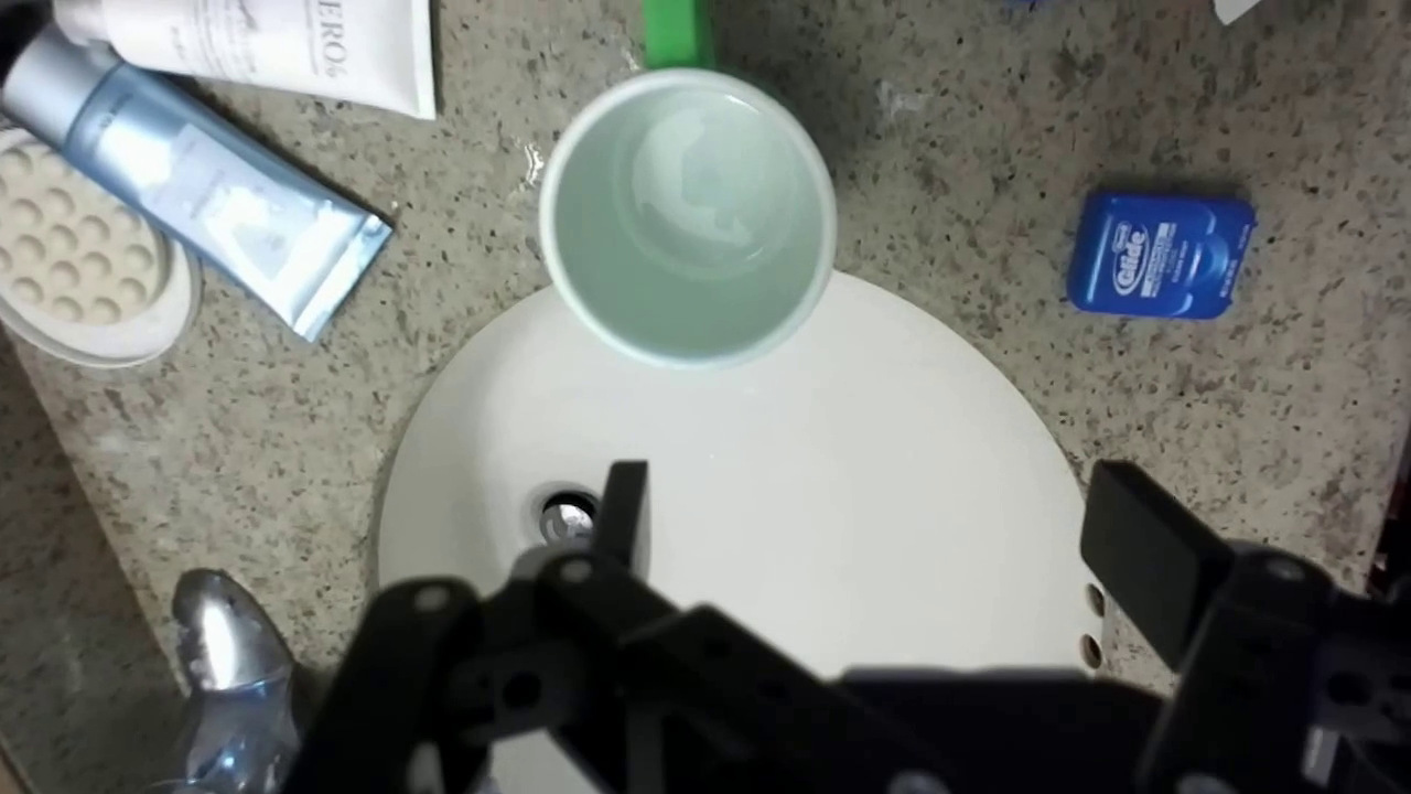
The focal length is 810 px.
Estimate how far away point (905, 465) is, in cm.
33.2
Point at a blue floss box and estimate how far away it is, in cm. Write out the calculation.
Position in the image: (1161, 256)
Edge pixels: (1157, 317), (1164, 196)
Size in the image = sqrt((1164 - 1157)**2 + (317 - 196)**2) = 121 px
Actual size ~ 4.0 cm
Depth = focal length * actual size / size in the image = 810 * 4.0 / 121 = 26.8 cm
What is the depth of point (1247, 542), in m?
0.33
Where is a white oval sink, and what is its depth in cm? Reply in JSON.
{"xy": [882, 441], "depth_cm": 32.8}
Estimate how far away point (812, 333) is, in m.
0.31
